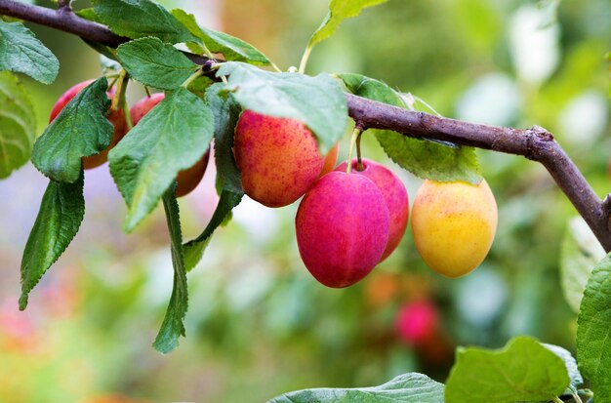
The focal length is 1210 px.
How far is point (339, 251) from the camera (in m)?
0.52
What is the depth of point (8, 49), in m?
0.53
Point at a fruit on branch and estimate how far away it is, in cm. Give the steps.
Location: (342, 228)
Endpoints: (335, 287), (348, 174)
Span in pixels = sqrt((348 - 335)^2 + (287 - 174)^2) = 114 px
Real span: about 4.9 cm
Depth = focal length * real span / span in pixels = 1210 * 4.9 / 114 = 52.0 cm
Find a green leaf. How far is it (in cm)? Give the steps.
Location: (179, 281)
Endpoints: (169, 351), (175, 181)
Span in pixels = sqrt((175 - 169)^2 + (351 - 181)^2) = 170 px
Real span: about 7.1 cm
Depth = focal length * real span / span in pixels = 1210 * 7.1 / 170 = 50.5 cm
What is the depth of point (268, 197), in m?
0.52
